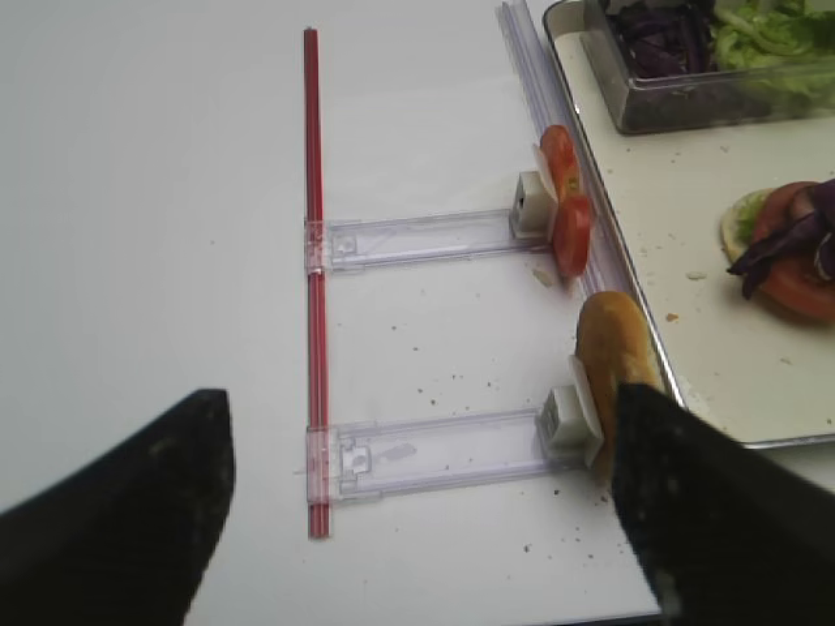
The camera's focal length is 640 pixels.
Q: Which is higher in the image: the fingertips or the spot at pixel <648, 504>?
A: the fingertips
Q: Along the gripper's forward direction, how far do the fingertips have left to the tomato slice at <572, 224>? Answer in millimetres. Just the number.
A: 234
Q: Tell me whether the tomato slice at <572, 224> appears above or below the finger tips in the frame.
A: above
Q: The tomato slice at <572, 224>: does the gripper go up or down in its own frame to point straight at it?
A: down
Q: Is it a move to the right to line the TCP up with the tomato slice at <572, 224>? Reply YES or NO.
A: YES
